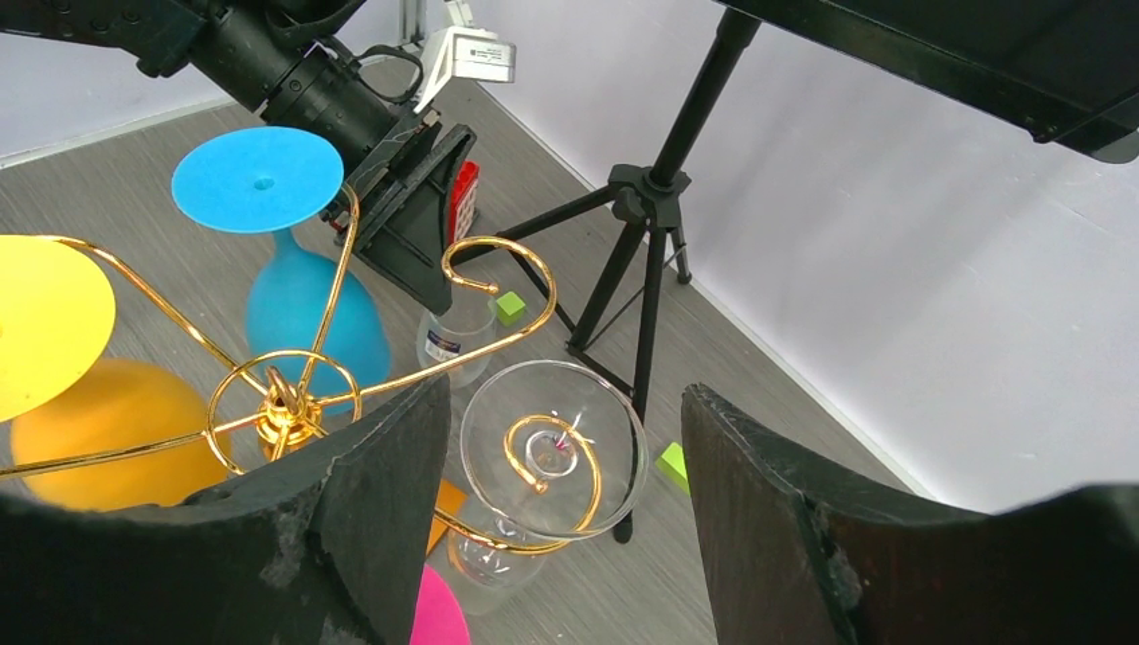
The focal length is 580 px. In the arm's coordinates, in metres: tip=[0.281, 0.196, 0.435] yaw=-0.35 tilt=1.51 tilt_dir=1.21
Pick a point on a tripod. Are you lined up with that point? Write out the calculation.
Tripod: pixel (642, 191)
Where the gripper would land if it went straight down: (506, 500)
Gap right in the picture ≈ 0.093 m
Gap up in the picture ≈ 0.259 m
Picture right, in the arm's axes = (cos(yaw), sin(yaw)) = (cos(-0.35), sin(-0.35)) = (0.939, -0.343)
Picture up, in the arm's axes = (-sin(yaw), cos(yaw)) = (0.343, 0.939)
Move = gap right × picture right + gap up × picture up = 0.093 × (0.939, -0.343) + 0.259 × (0.343, 0.939) = (0.176, 0.211) m
New position = tip + move = (0.281, 0.196) + (0.176, 0.211) = (0.457, 0.407) m
Length of the move = √(0.176² + 0.211²) = 0.275 m
Lined up (within 0.02 m)? 0.275 ≥ 0.02, so no
